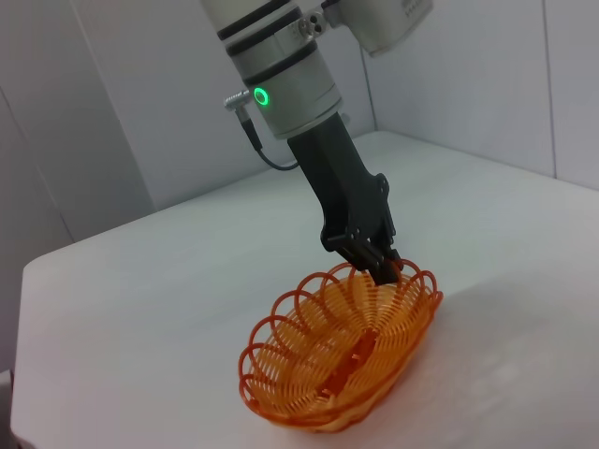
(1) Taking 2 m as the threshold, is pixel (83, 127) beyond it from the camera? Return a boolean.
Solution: false
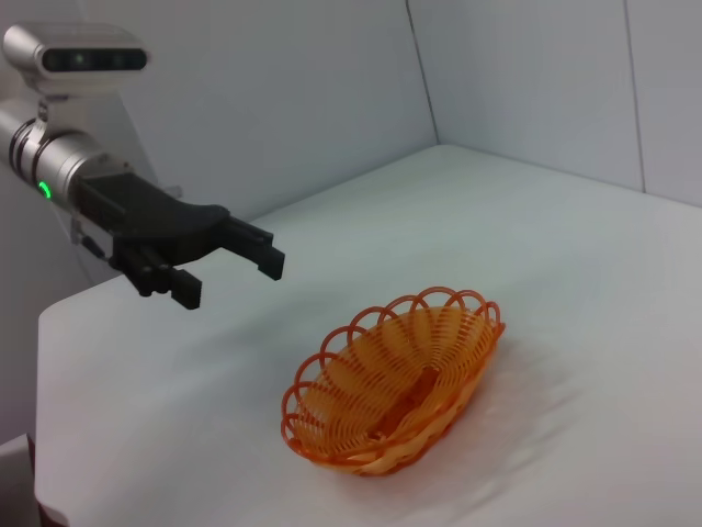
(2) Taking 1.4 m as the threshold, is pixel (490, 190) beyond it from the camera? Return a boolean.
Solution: false
